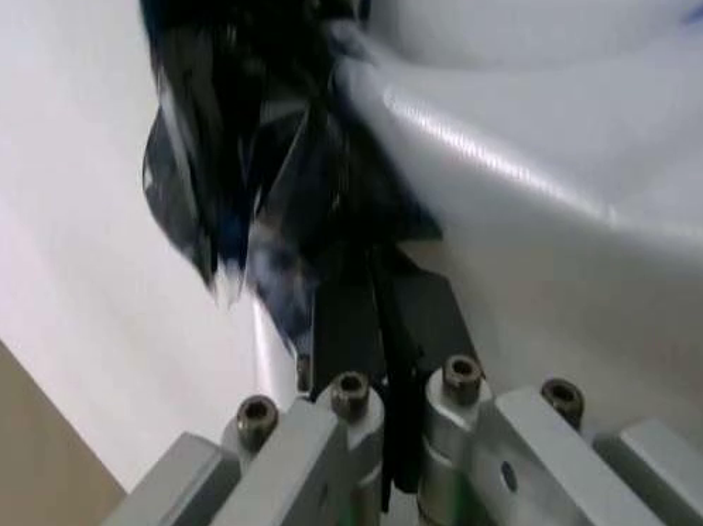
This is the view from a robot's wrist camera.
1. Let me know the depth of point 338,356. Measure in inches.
About 3.9 in.
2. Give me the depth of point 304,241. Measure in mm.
About 123 mm.
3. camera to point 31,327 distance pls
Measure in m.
About 0.554 m.
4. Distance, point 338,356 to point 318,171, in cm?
About 3.9 cm.
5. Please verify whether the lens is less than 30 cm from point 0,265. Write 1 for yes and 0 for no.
0
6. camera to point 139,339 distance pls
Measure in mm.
About 358 mm.
